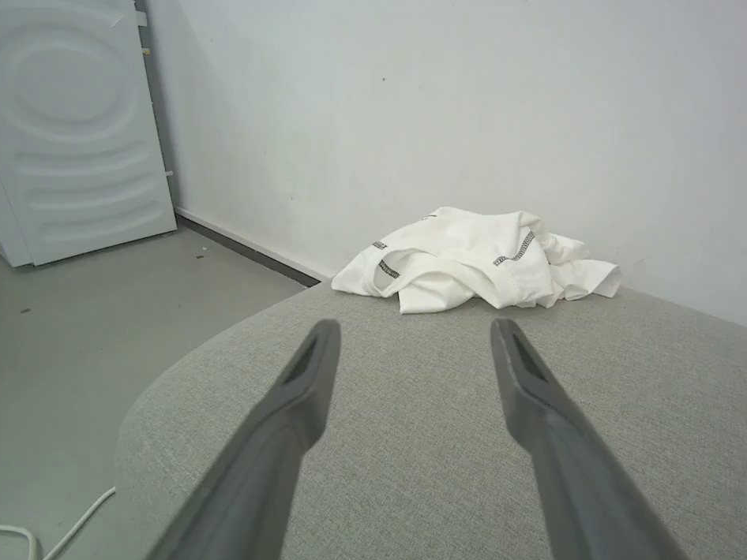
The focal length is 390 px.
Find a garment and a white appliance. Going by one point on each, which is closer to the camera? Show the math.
Garment: pixel (478, 261), depth ≈ 39.4 cm
White appliance: pixel (61, 127), depth ≈ 104.0 cm
Compare the depths: 39.4 < 104.0
Closer: garment
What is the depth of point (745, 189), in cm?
51.4
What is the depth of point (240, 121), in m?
1.085
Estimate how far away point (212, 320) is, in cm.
99.8
